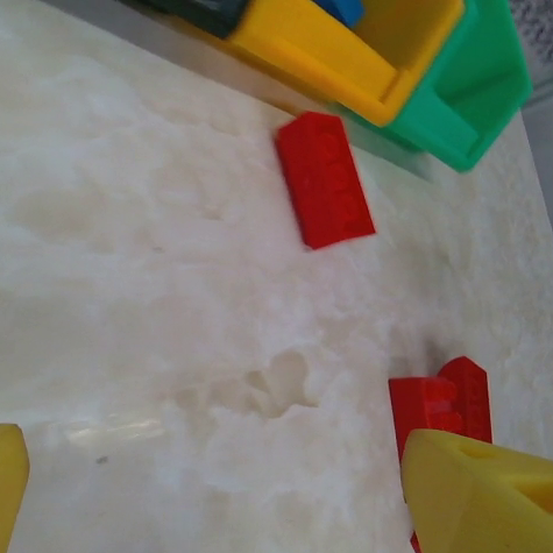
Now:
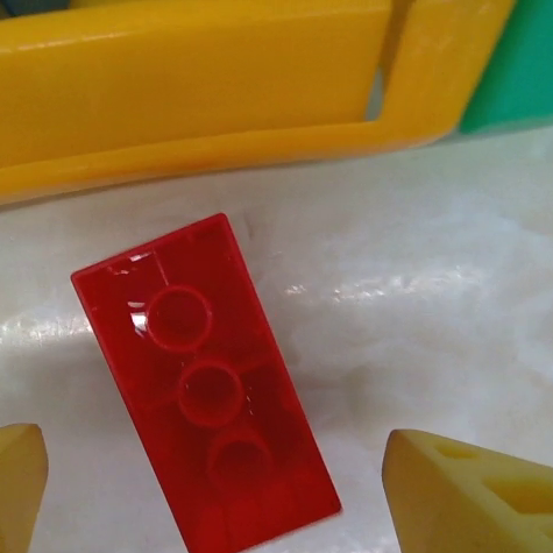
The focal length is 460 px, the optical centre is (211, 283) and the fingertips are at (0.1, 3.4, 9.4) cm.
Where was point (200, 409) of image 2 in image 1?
[337, 181]
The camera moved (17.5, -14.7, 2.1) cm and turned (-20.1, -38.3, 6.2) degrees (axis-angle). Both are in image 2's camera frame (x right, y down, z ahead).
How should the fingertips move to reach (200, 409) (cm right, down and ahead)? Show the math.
In image 1: (337, 181)
Lens distortion: small
With the camera's turn undone = (337, 181) rotated by (20.1, 38.3, -6.2) degrees = (913, -234)
Parallax in x = 913 − 200 = 713 px
Pixels from centre = 913 − 211 = 702 px
Depth = (focal length × move right − pixels from centre × move ahead) ÷ parallax = (460 × 17.5 − 702 × 2.1) ÷ 713 = (8050 − 1474.2) ÷ 713 = 6575.8 ÷ 713 = 9.2 cm
Right of the camera = (x − centre x) × depth ÷ focal length = (200 − 211) × 9.2 ÷ 460 = -0.2 cm
Down from the camera = (y − centre y) × depth ÷ focal length = (409 − 283) × 9.2 ÷ 460 = 2.5 cm
From the fingertips = (right, down, depth) − fingertips = (-0.2, 2.5, 9.2) − (0.1, 3.4, 9.4) = (-0.3, -0.9, -0.2) cm
Is that point where the fingertips would close? yes
